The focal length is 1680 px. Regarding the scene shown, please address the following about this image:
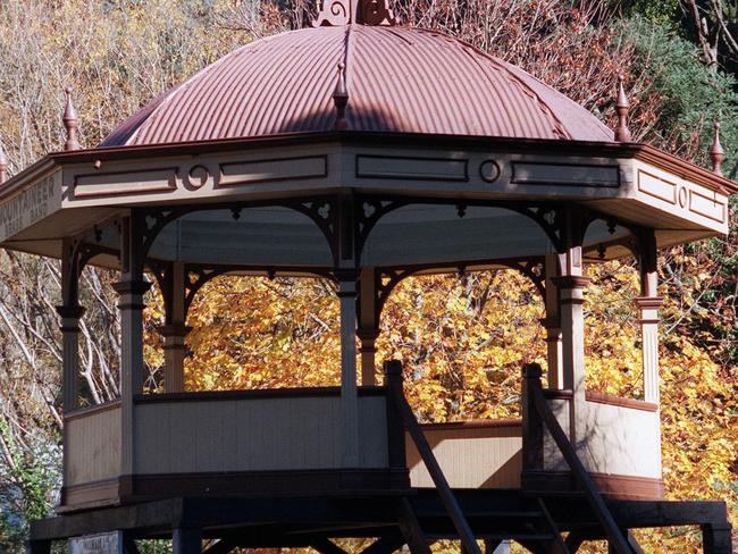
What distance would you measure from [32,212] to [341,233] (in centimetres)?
350

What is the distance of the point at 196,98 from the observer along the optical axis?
55.5 ft

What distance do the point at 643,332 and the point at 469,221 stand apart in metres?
3.42

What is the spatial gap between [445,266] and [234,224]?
2629 mm

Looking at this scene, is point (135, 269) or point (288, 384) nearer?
point (135, 269)

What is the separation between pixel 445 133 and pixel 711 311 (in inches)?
737

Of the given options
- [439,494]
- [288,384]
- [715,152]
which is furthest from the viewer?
[288,384]

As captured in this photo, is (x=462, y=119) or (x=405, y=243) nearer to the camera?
(x=462, y=119)

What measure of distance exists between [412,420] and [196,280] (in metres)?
5.68

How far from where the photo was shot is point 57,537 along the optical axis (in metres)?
17.6

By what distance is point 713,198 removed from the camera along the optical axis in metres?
17.8

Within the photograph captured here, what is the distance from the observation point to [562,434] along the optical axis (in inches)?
611

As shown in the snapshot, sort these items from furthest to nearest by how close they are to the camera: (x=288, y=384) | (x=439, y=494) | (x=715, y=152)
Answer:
1. (x=288, y=384)
2. (x=715, y=152)
3. (x=439, y=494)

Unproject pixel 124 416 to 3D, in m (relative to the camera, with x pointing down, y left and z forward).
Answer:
(1.30, 2.29, 15.77)

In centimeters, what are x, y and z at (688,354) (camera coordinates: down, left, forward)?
(134, -550, 2898)

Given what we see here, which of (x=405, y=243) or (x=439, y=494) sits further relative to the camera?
(x=405, y=243)

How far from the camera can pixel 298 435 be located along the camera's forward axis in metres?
15.2

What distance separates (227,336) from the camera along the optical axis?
2959 cm

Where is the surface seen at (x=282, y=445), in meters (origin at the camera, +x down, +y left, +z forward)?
(1.53, 0.79, 15.23)

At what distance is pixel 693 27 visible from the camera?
43469 mm

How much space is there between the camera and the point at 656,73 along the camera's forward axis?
36.3 meters

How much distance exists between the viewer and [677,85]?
36.9 metres

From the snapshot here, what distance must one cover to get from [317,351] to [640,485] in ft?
35.6
